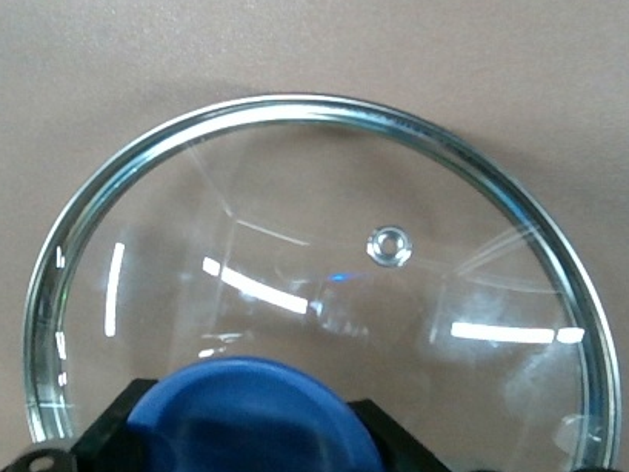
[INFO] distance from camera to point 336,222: 202 millimeters
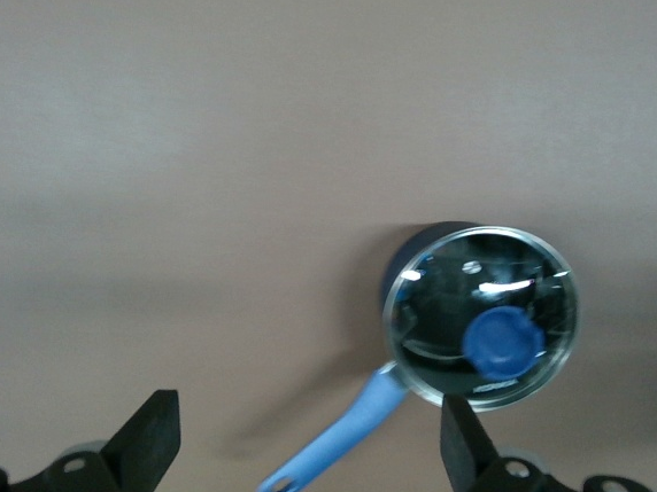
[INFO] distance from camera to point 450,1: 421 millimeters
